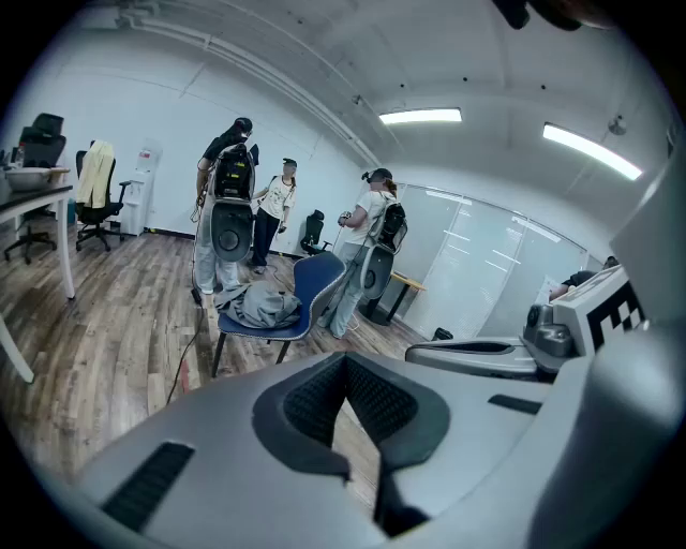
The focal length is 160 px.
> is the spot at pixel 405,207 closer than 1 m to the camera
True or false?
false
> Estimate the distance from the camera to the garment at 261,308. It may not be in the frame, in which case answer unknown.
0.66 m
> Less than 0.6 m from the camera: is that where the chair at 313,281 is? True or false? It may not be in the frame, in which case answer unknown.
false
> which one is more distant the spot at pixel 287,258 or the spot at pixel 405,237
the spot at pixel 287,258
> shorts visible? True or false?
false
